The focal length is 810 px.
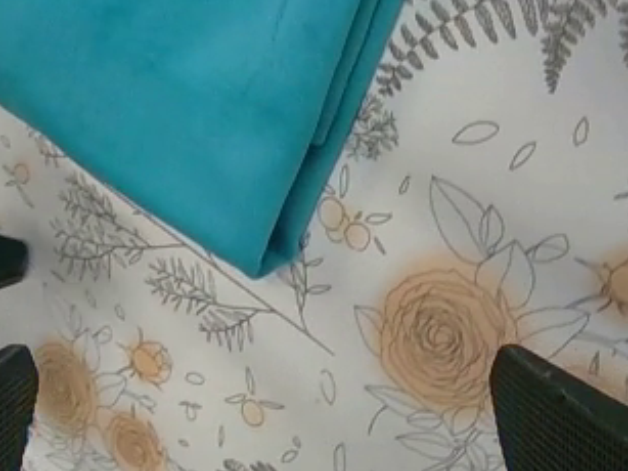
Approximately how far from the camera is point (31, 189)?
308 mm

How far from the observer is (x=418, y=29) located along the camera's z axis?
0.696ft

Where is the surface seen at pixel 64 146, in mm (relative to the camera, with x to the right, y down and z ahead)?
(-83, -29, 263)

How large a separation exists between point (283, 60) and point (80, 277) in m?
0.135

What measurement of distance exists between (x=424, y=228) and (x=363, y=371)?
0.162ft

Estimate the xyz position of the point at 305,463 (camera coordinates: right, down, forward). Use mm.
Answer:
(-3, 74, 260)

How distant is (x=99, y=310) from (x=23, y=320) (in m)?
0.048

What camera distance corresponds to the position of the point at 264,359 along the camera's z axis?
0.261 meters

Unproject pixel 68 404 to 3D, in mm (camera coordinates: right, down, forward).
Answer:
(-100, 69, 320)

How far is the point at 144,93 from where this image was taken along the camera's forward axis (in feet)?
0.791

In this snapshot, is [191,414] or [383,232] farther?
[191,414]

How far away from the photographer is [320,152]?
0.231m

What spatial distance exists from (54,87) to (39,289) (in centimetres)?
9.4

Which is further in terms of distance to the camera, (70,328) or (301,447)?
(70,328)

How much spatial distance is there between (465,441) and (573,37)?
111 millimetres

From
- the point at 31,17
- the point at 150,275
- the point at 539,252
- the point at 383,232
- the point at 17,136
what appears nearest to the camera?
the point at 539,252

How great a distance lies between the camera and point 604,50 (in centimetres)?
18.9

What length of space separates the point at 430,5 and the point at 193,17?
2.61 inches

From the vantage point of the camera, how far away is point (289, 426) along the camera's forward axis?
0.260 meters

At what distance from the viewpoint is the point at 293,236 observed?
0.242 m

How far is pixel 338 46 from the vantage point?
206 millimetres

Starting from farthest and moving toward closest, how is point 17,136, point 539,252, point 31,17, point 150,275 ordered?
point 17,136
point 150,275
point 31,17
point 539,252
